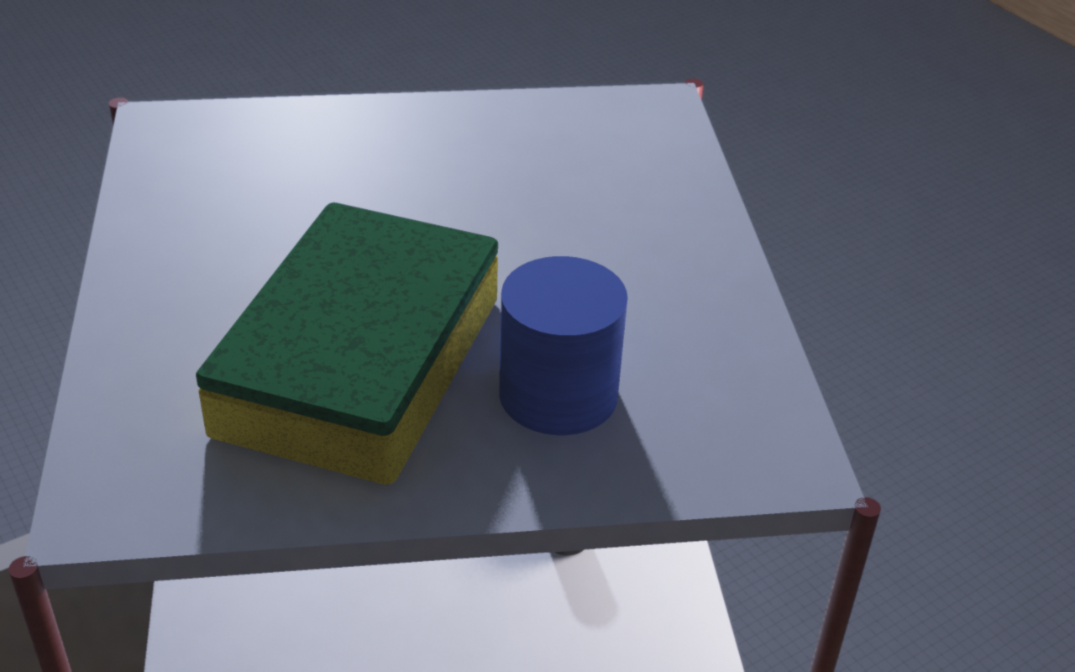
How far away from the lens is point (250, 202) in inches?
22.03

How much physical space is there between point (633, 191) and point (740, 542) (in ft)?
4.979

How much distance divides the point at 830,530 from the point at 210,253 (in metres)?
0.257

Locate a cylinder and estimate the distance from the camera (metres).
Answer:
(561, 344), 0.437 metres

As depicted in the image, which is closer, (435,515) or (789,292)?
(435,515)

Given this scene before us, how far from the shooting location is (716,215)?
1.850 ft

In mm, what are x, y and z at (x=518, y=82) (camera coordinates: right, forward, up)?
(-41, 3016, 556)

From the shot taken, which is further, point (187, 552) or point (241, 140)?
point (241, 140)

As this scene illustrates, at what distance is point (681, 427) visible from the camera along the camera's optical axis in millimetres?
468

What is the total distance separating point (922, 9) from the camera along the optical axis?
10.981 feet

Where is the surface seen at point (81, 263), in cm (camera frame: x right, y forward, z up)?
(-82.2, 247.7, 13.1)

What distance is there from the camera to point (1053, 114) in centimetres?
298.9

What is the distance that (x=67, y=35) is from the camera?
10.193 ft

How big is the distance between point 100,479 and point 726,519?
0.201m

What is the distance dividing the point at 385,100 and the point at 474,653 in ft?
0.829

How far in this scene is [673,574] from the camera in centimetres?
65.4

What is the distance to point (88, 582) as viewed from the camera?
0.421 metres
